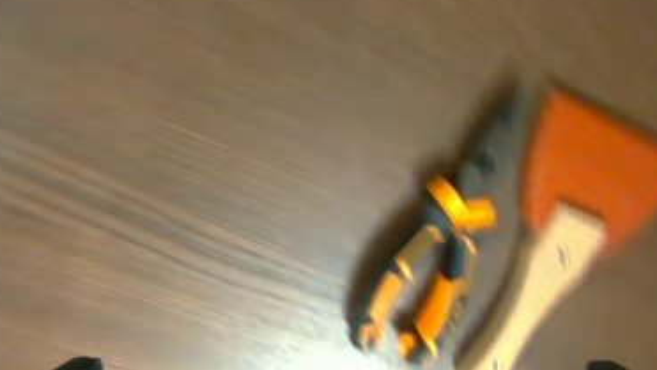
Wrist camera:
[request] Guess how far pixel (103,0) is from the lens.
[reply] about 26.5 centimetres
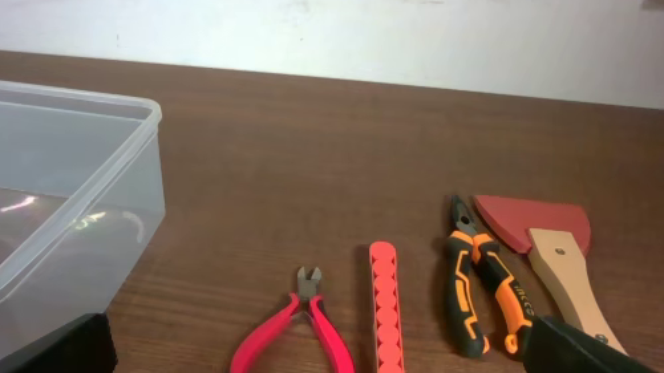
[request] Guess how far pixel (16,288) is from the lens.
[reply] about 18.7 centimetres
